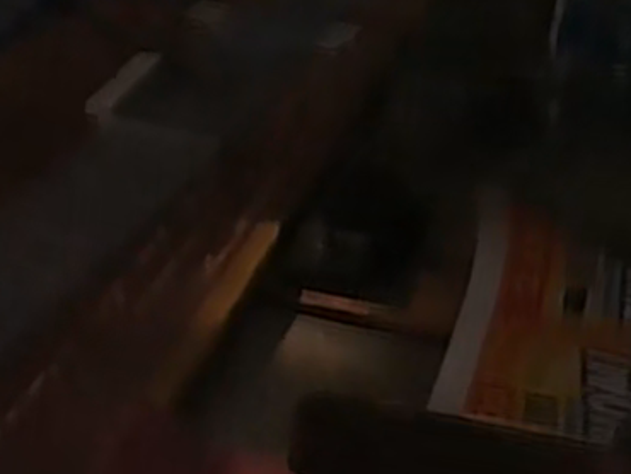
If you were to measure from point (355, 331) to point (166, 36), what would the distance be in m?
0.455

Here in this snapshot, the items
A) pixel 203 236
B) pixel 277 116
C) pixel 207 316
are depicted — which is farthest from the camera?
pixel 277 116

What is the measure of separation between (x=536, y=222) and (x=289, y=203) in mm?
167

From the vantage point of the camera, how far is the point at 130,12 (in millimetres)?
1083

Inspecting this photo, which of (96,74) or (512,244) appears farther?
(96,74)

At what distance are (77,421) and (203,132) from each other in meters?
0.350

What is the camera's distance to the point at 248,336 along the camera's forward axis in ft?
2.109

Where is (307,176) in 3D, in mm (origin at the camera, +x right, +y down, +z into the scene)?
(-6, -43, 796)

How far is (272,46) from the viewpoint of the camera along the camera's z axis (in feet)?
3.344

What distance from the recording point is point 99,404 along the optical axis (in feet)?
1.876

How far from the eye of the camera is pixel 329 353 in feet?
2.121

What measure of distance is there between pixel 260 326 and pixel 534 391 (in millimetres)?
161

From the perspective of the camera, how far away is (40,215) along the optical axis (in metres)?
0.740

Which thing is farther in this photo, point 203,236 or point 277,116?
point 277,116

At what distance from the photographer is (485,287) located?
27.22 inches

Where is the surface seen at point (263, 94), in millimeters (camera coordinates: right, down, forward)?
(-44, -117, 928)

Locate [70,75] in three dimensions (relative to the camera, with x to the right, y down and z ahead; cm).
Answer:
(-20.8, -13.7, 93.7)

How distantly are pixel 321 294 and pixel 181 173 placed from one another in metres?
0.171

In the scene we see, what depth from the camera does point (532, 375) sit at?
2.080ft

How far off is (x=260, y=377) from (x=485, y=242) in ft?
0.577

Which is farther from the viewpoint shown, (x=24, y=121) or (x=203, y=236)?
(x=24, y=121)

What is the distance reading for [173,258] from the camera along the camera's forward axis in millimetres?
703

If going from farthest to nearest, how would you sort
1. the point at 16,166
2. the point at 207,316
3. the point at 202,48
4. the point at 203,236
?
the point at 202,48 → the point at 16,166 → the point at 203,236 → the point at 207,316
